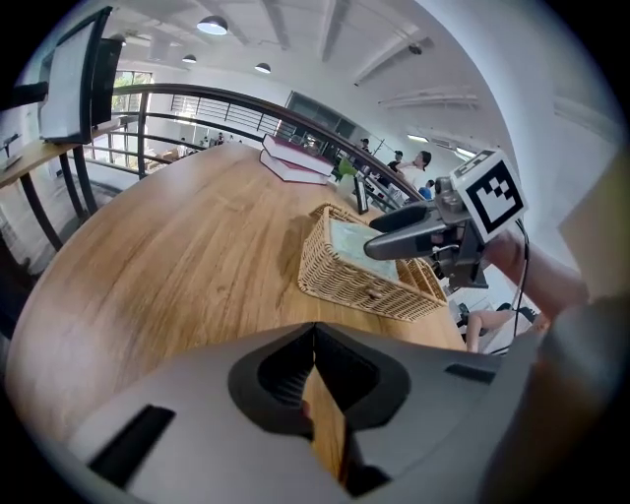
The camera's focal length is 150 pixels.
Going straight from the holder at column 353, row 280 to the surface at column 413, row 132 covers 257.4 inches.
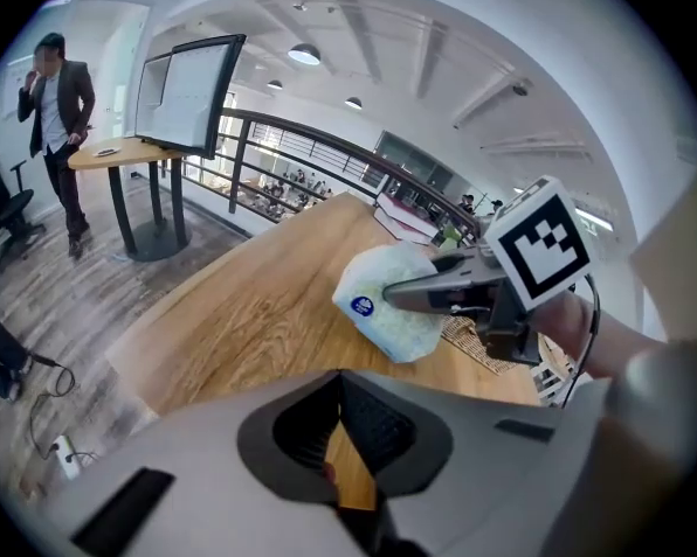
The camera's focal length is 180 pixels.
Going straight from the surface at column 248, row 332 to the pack at column 395, row 334 covers 7.0 inches.
